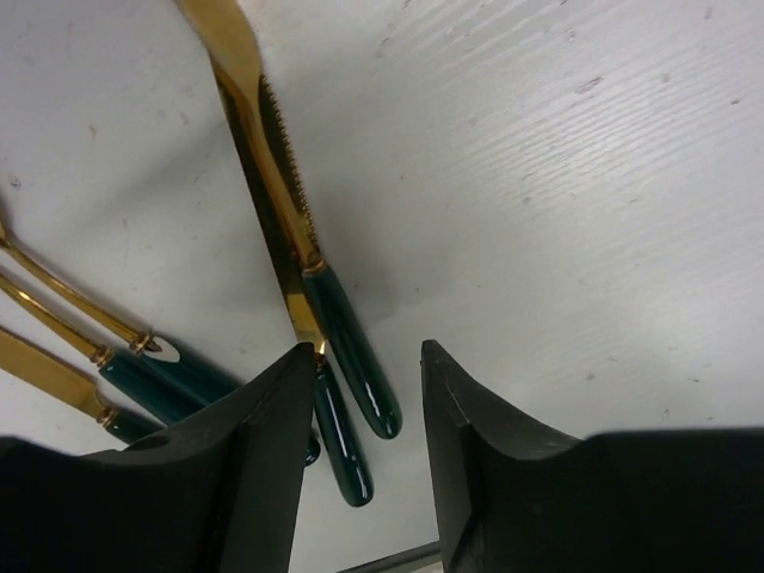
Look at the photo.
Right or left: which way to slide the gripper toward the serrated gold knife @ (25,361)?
left
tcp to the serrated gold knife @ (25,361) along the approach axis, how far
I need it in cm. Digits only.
1.2
